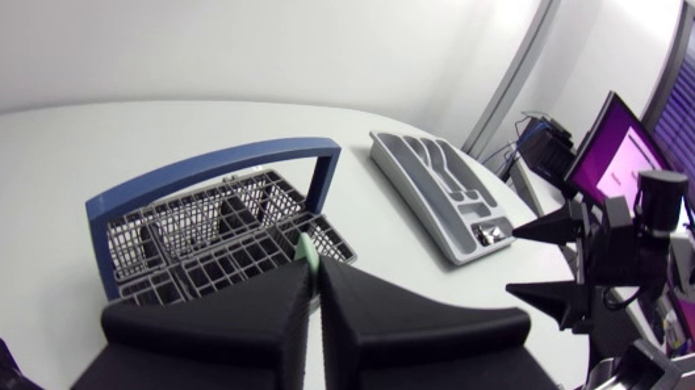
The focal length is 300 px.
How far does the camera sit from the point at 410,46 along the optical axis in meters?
0.839

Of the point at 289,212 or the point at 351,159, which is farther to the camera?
the point at 351,159

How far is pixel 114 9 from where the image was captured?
1.218ft

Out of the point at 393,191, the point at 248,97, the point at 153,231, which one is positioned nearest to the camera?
the point at 153,231

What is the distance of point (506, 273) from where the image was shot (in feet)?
1.853

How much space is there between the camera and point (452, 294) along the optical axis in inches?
18.30

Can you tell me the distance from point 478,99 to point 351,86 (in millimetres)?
704

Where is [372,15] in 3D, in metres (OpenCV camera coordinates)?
(0.079, -0.484, 0.700)

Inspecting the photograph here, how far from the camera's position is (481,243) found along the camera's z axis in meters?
0.575

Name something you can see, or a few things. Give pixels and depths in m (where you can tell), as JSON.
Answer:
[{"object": "organizer", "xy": [442, 188], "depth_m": 0.617}, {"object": "green handle", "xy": [306, 247], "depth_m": 0.105}, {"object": "basket", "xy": [210, 235]}]

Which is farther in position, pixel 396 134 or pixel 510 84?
pixel 510 84

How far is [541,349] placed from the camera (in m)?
0.429

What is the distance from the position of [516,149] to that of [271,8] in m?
1.276

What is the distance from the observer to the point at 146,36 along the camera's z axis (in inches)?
17.98

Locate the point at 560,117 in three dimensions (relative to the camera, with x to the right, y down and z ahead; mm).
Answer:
(1561, -536, 1704)

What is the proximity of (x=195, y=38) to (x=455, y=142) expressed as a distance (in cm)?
119.4

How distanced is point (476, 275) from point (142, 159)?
25.49 inches

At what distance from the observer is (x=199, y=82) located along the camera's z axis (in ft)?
1.987
